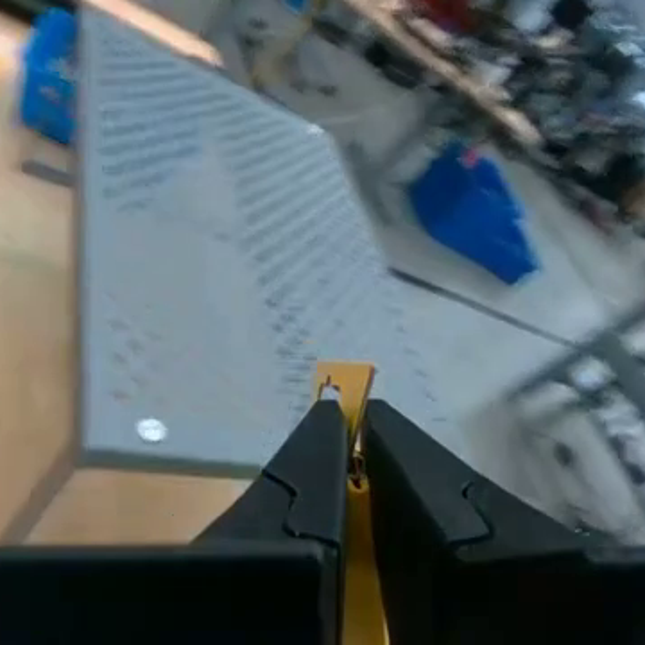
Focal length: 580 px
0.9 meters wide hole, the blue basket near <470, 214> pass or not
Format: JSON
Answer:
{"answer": true}
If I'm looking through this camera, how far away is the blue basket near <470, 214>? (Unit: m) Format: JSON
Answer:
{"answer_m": 3.29}
